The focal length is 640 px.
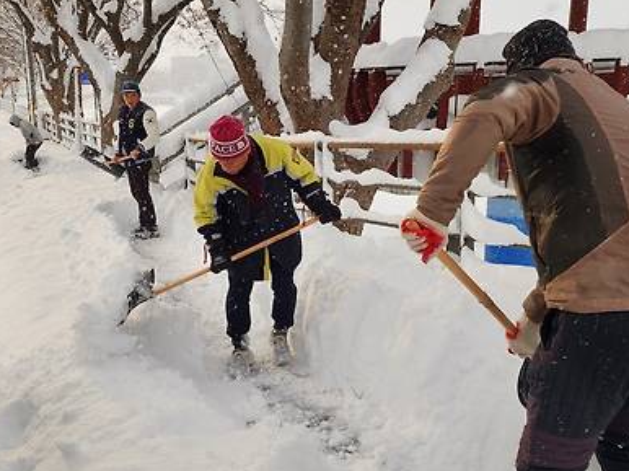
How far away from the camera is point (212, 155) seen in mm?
3995

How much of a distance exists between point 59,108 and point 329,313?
1936 centimetres

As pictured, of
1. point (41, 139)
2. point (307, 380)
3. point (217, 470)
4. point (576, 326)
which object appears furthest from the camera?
point (41, 139)

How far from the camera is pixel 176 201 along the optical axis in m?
9.74

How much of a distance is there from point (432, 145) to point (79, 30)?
1135 cm

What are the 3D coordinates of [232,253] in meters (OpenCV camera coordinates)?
(-0.56, 0.12, 4.34)

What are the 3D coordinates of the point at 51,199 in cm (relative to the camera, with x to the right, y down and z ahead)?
(-412, -56, 978)

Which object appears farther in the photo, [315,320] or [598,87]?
[315,320]

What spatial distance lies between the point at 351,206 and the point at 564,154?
4093 mm

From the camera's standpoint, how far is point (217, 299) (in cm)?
560

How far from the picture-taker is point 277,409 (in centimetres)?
371

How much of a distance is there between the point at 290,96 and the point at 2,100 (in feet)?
182

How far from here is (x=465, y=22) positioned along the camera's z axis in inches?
234

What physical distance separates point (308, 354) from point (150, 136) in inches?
184

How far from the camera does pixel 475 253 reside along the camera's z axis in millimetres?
4925

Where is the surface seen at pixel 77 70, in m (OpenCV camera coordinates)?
(-6.80, -4.71, 18.04)

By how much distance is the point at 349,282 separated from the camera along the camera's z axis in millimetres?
4613

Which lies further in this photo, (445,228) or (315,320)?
(315,320)

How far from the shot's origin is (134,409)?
128 inches

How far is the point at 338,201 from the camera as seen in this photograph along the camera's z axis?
6.38 metres

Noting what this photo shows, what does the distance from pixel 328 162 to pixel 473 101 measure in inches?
159

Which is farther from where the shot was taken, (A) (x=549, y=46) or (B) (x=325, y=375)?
(B) (x=325, y=375)

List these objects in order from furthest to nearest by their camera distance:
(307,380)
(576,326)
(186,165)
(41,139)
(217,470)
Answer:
(41,139) > (186,165) > (307,380) > (217,470) > (576,326)
